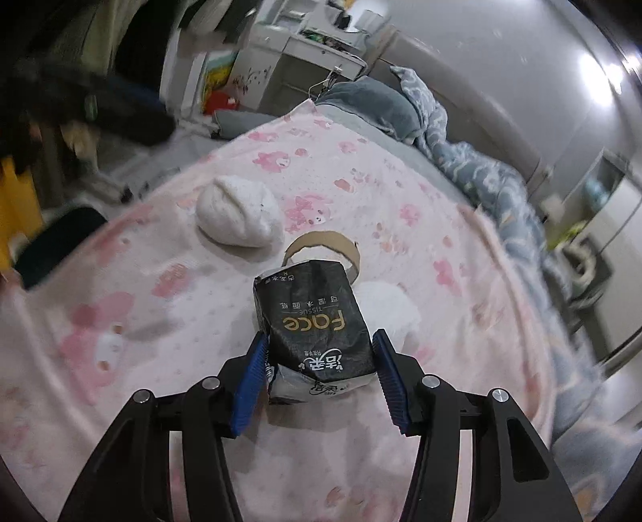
Q: Tell me which of the spot at 510,148 and the spot at 507,280 sits nearer to the lens.
A: the spot at 507,280
Q: Which has the lower depth value, the spot at 410,235 or the spot at 293,453?
A: the spot at 293,453
Q: Does the spot at 338,316 or the spot at 356,65 sit farther from the camera?
A: the spot at 356,65
Q: Please tell me the depth of the spot at 433,370 as seen from the camera. Use inches.
A: roughly 7.4 inches
Q: how far is the spot at 293,453 from the spot at 338,316 in real life
Use inches.
A: roughly 3.2 inches
Q: Q: distance between the spot at 510,148 and the spot at 507,280, in inches?
A: roughly 68.3 inches
